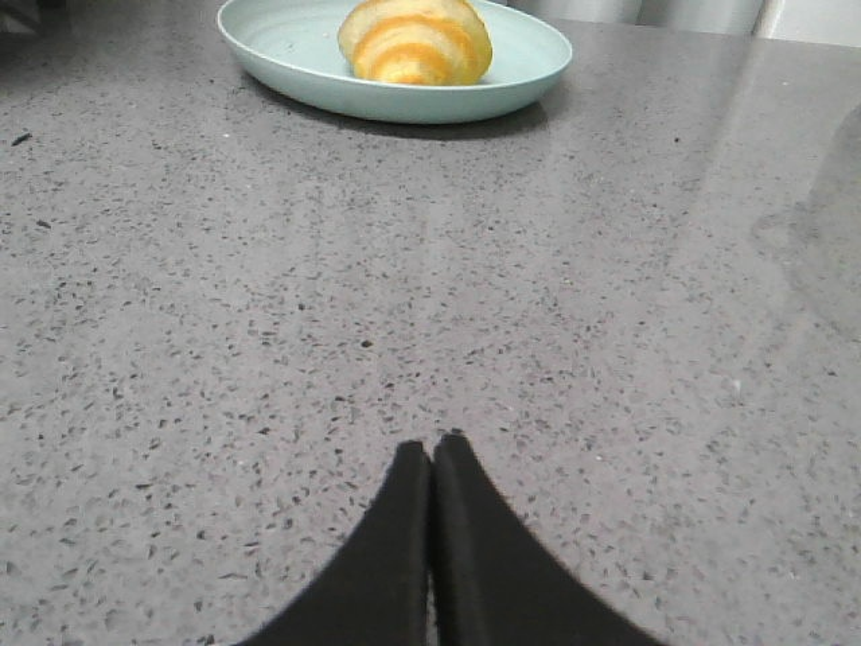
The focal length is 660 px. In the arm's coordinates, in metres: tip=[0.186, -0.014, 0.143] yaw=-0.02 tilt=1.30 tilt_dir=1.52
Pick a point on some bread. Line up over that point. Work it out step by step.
Bread: pixel (415, 41)
Going straight down, the gripper lands at: (424, 613)
Gap right in the image ≈ -0.006 m
Gap up in the image ≈ 0.273 m
Image right, in the arm's axes = (cos(yaw), sin(yaw)) = (cos(-0.02), sin(-0.02)) = (1.000, -0.020)
Image up, in the arm's axes = (-sin(yaw), cos(yaw)) = (0.020, 1.000)
Move = gap right * image right + gap up * image up = -0.006 * (1.000, -0.020) + 0.273 * (0.020, 1.000) = (-0.001, 0.273) m
New position = tip + move = (0.186, -0.014) + (-0.001, 0.273) = (0.185, 0.259) m
Length of the move = sqrt((-0.001)^2 + 0.273^2) = 0.273 m
Lined up already (within 0.02 m)? 0.273 >= 0.02, so no
